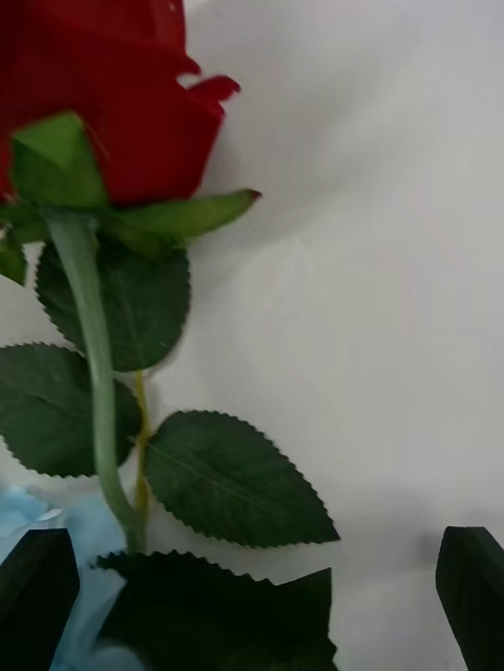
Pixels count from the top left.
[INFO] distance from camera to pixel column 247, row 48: 113 millimeters
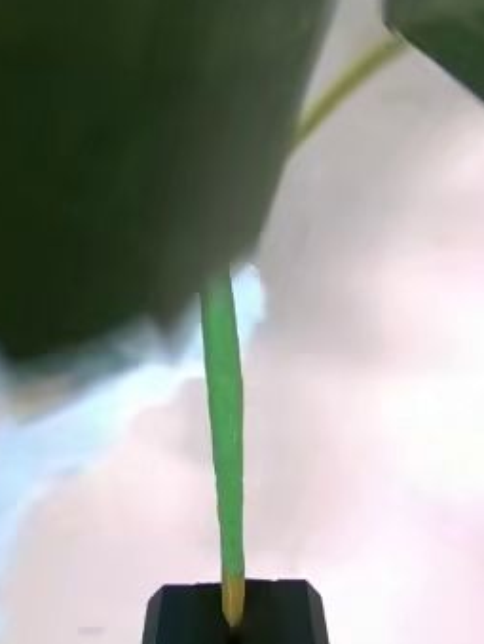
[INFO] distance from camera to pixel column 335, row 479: 218 millimeters
